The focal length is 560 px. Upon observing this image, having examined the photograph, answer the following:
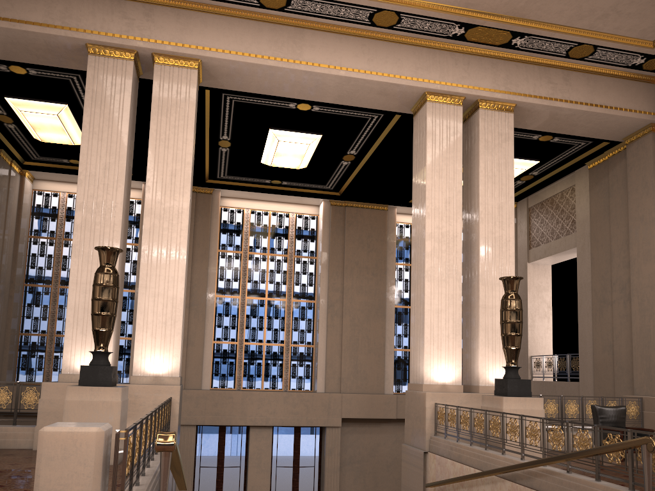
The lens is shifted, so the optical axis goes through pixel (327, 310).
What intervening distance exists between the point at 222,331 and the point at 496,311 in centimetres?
869

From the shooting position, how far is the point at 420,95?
408 inches

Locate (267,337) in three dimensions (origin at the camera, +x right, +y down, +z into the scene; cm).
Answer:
(-175, 79, 1653)

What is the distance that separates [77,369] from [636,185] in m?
11.1

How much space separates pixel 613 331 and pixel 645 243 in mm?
2015

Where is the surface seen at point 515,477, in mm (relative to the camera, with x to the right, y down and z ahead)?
(2221, 1985, 6666)

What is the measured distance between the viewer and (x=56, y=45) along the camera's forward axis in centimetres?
909

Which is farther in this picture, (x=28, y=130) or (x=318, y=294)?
(x=318, y=294)

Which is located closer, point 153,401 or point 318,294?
point 153,401

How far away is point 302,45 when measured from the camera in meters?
9.66

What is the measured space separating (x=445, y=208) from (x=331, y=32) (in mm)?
3649

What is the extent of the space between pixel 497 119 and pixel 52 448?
378 inches

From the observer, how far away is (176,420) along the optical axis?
8462 millimetres

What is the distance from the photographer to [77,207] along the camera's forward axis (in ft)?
28.7

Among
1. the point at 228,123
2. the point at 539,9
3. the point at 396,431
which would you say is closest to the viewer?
the point at 539,9

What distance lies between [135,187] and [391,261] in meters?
7.73

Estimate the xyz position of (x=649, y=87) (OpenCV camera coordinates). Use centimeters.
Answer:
(634, -439, 1110)

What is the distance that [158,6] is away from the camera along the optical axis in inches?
362

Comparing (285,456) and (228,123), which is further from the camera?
(285,456)

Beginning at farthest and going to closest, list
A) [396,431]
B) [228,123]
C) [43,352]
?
1. [396,431]
2. [43,352]
3. [228,123]

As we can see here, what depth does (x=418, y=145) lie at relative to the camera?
34.7 ft

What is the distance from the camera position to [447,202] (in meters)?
10.1

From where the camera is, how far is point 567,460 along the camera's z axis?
17.9ft
